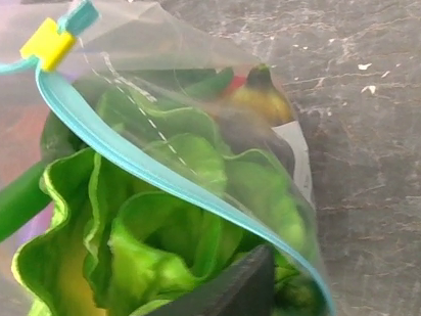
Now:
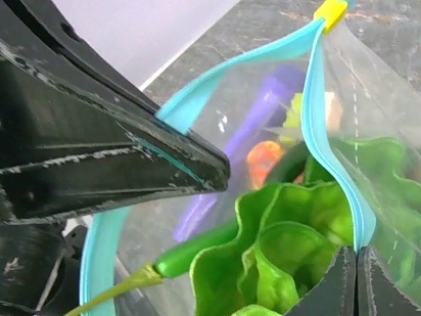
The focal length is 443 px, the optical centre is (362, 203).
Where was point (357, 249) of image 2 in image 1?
moved
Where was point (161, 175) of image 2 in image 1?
moved
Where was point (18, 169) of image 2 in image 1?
moved
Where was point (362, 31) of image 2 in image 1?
out of view
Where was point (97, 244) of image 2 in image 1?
out of view
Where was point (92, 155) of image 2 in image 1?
out of view
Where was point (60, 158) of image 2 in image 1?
out of view
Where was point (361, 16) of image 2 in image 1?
out of view
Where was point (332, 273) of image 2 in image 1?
on the gripper
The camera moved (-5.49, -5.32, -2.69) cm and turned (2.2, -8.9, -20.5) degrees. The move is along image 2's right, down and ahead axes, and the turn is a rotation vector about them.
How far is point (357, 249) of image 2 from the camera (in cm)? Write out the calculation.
Match in image 1: it moved, so can't triangulate
Estimated depth ~ 13.9 cm
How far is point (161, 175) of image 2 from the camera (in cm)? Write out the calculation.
Match in image 1: it moved, so can't triangulate
Estimated depth ~ 18.3 cm
